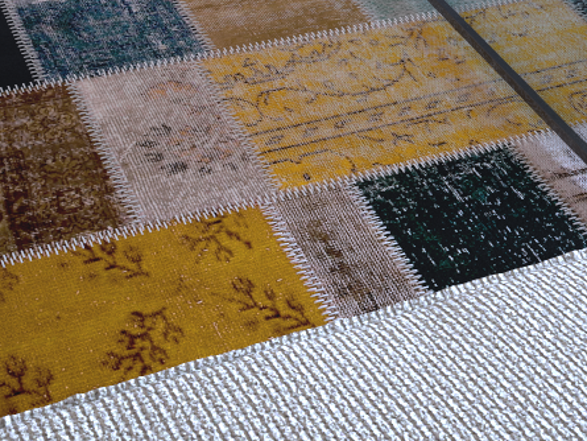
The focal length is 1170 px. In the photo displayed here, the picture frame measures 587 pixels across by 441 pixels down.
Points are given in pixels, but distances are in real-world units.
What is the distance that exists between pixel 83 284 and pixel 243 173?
0.82 ft

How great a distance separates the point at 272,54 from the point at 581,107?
42 centimetres

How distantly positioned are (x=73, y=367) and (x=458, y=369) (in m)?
0.55

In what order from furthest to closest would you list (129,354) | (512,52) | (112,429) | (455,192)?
(512,52) > (455,192) > (129,354) > (112,429)

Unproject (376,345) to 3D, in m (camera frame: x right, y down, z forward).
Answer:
(0.05, 0.08, 0.71)

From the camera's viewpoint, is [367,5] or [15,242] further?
[367,5]

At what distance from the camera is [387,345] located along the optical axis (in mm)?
713

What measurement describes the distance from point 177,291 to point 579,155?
53cm

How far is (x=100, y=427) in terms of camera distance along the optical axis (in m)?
0.66

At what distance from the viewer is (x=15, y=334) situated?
3.83 feet

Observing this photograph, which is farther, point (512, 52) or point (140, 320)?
point (512, 52)

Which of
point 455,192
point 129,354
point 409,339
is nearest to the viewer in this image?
point 409,339

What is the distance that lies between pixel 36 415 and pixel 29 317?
1.72 ft

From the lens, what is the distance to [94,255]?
1.26m

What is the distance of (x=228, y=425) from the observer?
652 mm

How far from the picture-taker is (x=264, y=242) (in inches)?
50.7

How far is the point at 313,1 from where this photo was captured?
168 cm

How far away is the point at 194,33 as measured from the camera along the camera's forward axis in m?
1.60

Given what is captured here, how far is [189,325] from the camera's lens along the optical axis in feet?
3.90

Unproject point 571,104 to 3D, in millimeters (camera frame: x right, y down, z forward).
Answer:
(369, -153, 1526)

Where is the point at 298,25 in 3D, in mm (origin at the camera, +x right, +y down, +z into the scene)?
(8, -273, 1632)

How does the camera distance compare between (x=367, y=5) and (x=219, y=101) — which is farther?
(x=367, y=5)

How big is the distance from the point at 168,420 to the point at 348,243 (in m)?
0.66
